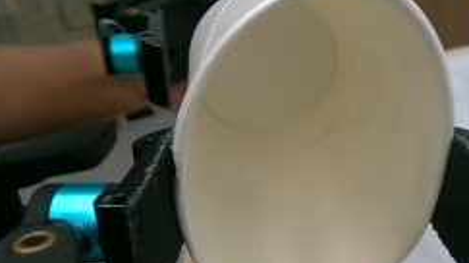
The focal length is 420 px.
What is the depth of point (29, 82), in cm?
33.7
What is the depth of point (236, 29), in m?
0.078
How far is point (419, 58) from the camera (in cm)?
9.5
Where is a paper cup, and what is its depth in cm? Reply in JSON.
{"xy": [313, 128], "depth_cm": 15.5}
